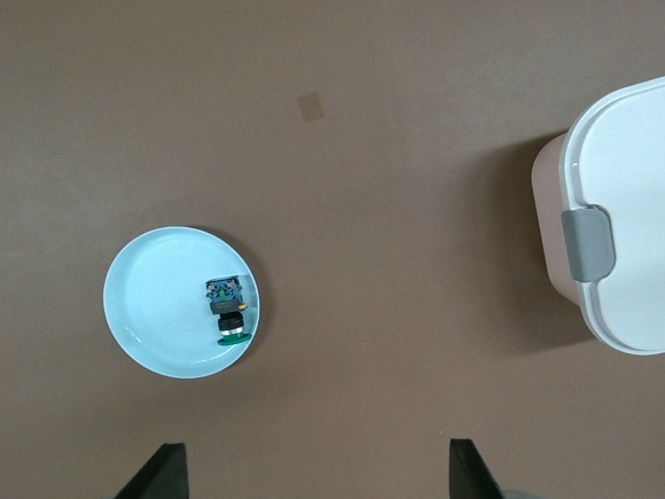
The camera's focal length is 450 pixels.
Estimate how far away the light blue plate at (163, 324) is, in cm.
53.5
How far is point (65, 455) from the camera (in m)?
0.57
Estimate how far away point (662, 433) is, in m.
0.58
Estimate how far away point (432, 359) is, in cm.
55.8
